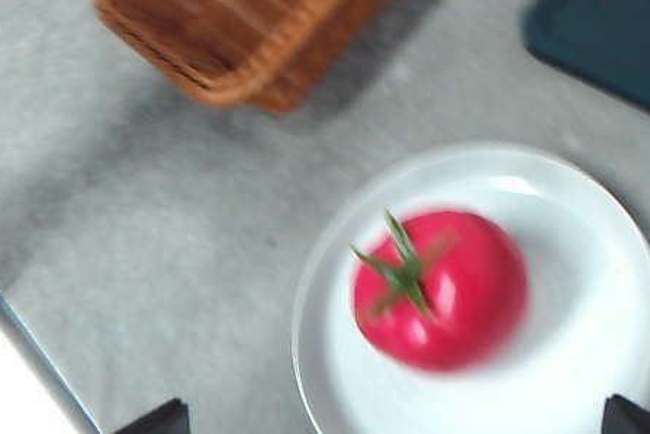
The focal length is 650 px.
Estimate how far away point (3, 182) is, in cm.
52.1
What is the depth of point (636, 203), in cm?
33.1
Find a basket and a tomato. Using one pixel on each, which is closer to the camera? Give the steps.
Basket: pixel (244, 23), depth ≈ 48.1 cm
Tomato: pixel (440, 285), depth ≈ 27.7 cm
Depths: 27.7 < 48.1
Answer: tomato
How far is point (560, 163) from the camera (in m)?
0.333
